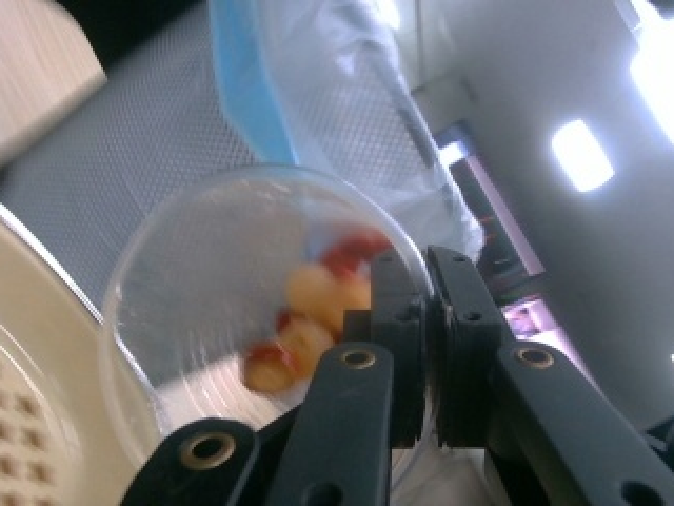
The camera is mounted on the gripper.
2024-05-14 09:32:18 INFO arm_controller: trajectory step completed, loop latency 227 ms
Tell me the distance from the viewpoint to the cup @ (245, 306). Roughly is fine. Answer: 164 mm
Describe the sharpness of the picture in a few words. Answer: Soft and somewhat blurry.
At what distance from the camera does point (262, 93) appear? Roughly is fine. Answer: 181 mm
Point (578, 384) and point (38, 310): which one is nearer to the camera? Answer: point (578, 384)
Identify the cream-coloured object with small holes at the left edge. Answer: It looks like a plastic strainer or basket.
What depth does the camera see point (546, 367) at? Roughly is fine. Answer: 65 mm
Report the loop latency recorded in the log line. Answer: 227 ms
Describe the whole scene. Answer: A black gripper is at the rim of a clear plastic cup holding some yellowish and red items. A cream-coloured container with holes is on the left, and a translucent plastic bag with a blue band is behind the cup. The view is tilted, with bright ceiling lights at the upper right.
